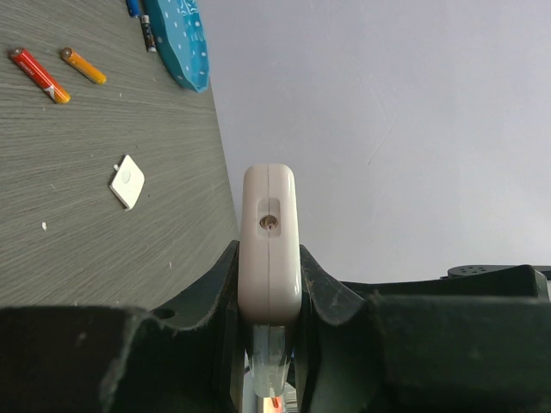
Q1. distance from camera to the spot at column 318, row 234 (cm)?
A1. 79.0 centimetres

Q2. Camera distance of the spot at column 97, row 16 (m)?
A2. 0.318 metres

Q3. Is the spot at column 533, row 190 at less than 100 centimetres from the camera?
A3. yes

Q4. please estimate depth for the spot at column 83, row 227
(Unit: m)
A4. 0.260 metres

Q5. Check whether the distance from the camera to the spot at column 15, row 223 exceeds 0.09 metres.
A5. yes

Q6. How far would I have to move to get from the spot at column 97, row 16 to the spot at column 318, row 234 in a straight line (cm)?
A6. 59.5 centimetres

